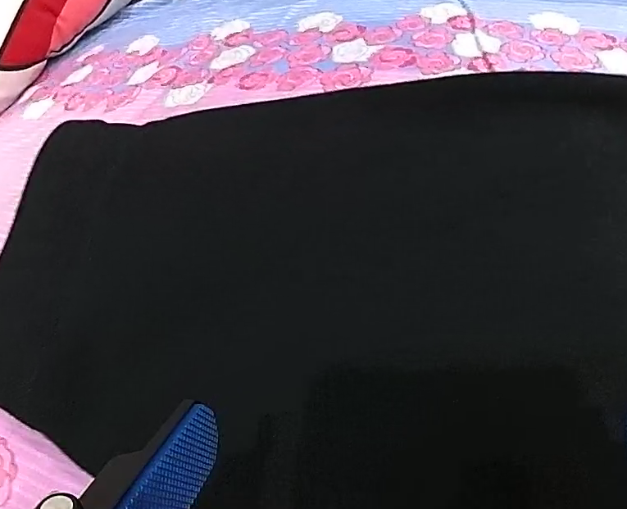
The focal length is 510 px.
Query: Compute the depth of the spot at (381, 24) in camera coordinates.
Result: 36.8 centimeters
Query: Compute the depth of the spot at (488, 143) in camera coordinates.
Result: 21.1 centimeters
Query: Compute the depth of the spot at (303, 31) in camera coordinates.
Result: 39.0 centimeters
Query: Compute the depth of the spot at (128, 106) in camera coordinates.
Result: 37.6 centimeters
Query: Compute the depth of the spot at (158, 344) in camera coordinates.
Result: 19.3 centimeters
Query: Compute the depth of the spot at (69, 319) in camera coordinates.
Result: 20.5 centimeters
